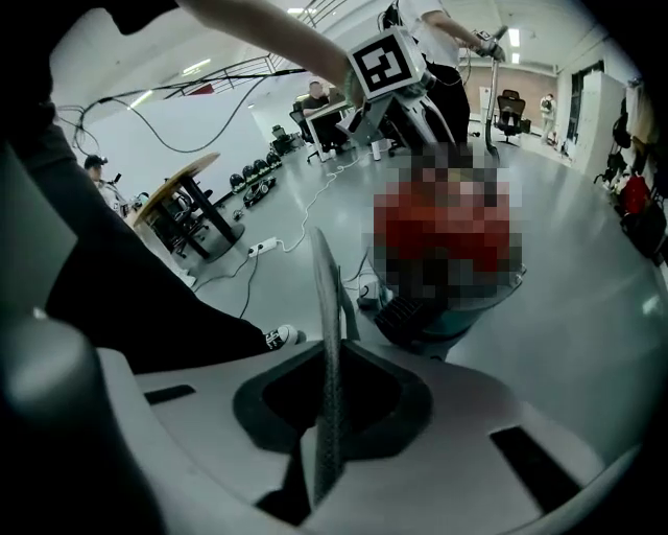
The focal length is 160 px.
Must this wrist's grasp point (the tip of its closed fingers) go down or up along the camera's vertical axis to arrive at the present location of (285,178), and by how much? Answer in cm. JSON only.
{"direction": "up", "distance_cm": 146.6}

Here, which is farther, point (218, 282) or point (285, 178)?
point (285, 178)

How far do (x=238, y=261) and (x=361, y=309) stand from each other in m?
1.04

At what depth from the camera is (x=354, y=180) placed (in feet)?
4.70

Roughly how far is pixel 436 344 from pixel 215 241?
7.041ft

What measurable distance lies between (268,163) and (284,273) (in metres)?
3.84

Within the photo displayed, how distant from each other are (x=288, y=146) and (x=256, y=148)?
2573 mm

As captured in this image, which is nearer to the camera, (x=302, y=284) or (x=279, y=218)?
(x=302, y=284)

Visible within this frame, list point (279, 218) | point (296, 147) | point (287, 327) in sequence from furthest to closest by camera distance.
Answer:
point (296, 147), point (279, 218), point (287, 327)

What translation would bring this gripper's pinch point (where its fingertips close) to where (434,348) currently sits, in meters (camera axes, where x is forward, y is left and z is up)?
(0.253, -0.281, -0.183)

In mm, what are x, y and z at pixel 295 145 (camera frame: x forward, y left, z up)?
(5290, 1532, 4582)

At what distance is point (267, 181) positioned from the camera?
220.2 centimetres

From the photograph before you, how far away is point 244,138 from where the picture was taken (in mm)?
2859

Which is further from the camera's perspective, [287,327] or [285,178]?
[285,178]

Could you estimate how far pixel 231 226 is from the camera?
1.77m

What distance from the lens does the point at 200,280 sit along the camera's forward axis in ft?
3.87

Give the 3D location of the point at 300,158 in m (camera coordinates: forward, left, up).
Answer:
(3.322, 0.829, 2.479)

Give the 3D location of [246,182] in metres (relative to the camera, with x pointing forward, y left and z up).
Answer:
(3.256, 2.105, 1.914)

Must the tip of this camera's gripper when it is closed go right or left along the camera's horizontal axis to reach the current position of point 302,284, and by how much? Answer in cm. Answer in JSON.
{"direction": "left", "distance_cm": 15.9}

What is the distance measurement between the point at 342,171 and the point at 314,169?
0.66 m

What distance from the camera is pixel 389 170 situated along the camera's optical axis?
1.37 metres

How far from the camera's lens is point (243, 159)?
10.227 ft

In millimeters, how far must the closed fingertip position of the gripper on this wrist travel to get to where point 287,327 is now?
546

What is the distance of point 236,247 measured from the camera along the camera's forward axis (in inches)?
52.19

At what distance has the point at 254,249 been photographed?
110.1 cm

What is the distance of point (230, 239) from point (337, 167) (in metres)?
1.54

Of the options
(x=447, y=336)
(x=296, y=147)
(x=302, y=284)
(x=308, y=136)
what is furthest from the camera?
(x=296, y=147)
